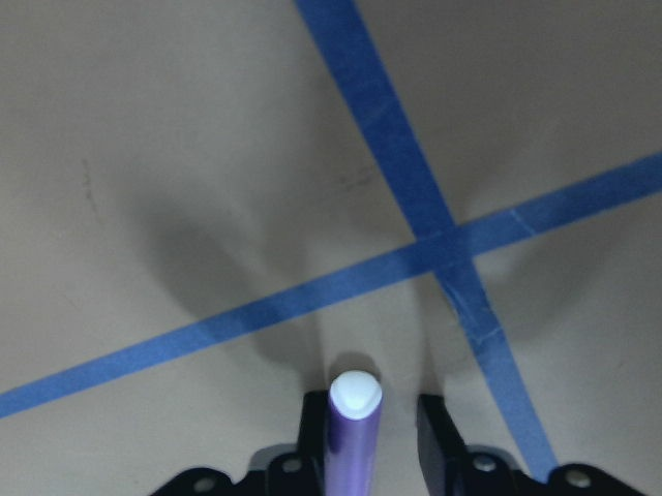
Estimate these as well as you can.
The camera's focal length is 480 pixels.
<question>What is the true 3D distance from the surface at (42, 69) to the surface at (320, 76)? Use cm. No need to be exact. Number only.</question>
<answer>6</answer>
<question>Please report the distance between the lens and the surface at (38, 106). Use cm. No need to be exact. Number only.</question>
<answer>10</answer>
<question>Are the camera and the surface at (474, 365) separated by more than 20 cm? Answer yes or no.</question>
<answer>no</answer>
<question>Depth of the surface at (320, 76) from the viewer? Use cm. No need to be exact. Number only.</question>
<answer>10</answer>
